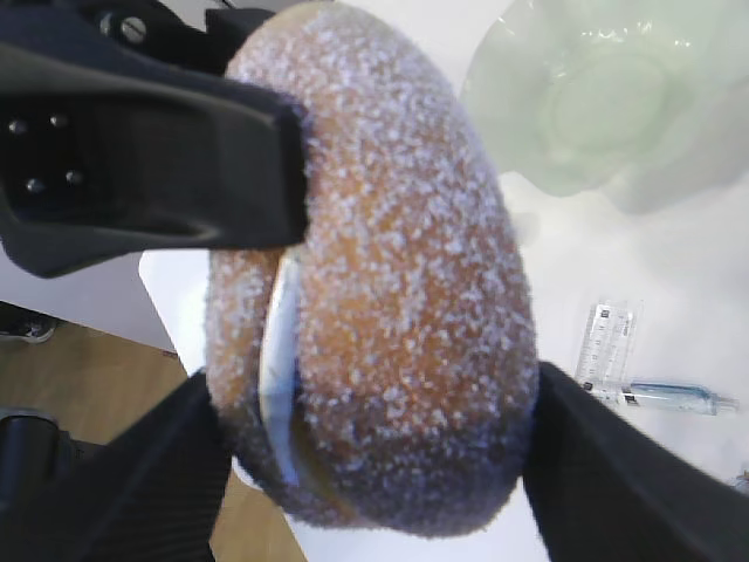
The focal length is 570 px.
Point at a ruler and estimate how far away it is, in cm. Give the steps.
Position in the image: (610, 330)
Edge pixels: (599, 380), (616, 303)
Apparent size = √((616 - 599)² + (380 - 303)²) = 79 px
Real size ≈ 5.6 cm
Distance = focal length × real size / apparent size = 570 × 5.6 / 79 = 40.4 cm
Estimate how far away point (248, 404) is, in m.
0.09
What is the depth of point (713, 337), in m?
0.36
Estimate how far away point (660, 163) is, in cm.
43.0
